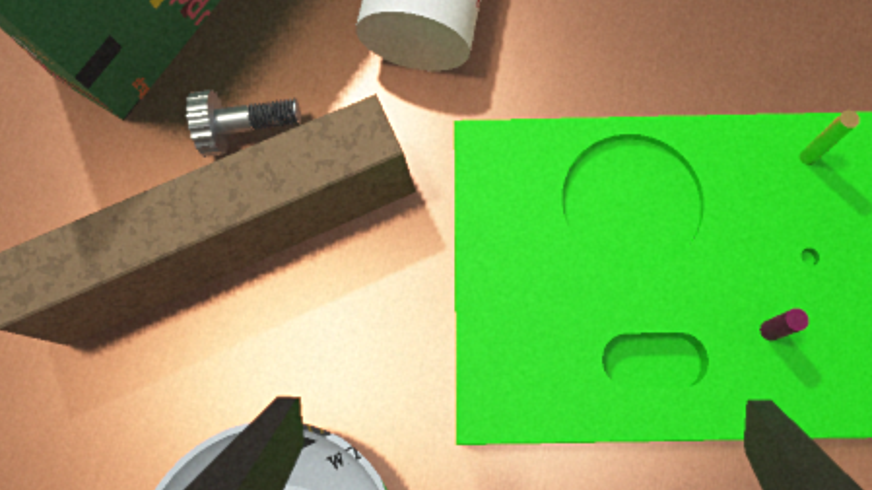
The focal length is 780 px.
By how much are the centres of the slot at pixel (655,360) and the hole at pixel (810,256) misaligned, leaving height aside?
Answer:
6.3 centimeters
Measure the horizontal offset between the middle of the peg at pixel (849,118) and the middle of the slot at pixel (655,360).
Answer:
8.9 centimeters
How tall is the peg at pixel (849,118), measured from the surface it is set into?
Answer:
3.3 centimeters
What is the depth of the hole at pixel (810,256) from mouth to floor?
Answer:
0.4 centimeters
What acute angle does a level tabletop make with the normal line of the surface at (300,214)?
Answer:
0 degrees
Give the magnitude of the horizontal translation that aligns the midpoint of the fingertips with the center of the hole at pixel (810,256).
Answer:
11.5 centimeters
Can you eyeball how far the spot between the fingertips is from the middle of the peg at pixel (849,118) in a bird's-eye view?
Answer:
13.7 centimeters
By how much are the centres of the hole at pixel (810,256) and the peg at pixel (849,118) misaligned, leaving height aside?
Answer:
3.5 centimeters
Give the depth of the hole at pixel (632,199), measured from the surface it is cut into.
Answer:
0.5 centimeters
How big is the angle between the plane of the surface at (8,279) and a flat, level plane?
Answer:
0 degrees
